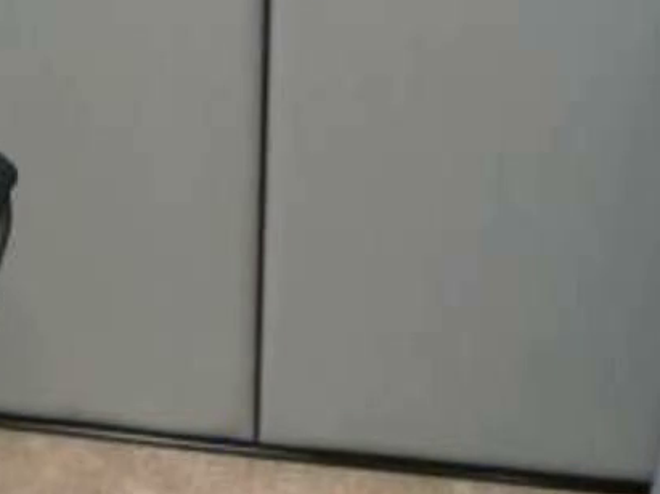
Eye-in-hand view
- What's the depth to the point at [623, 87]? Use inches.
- 27.6 inches
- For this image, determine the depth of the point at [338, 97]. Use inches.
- 28.2 inches
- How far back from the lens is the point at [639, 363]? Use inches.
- 31.0 inches
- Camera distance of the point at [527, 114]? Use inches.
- 28.0 inches
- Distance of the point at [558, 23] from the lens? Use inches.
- 27.0 inches
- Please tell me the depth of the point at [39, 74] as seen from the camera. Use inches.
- 28.3 inches
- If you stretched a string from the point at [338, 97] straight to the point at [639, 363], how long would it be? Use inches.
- 14.1 inches
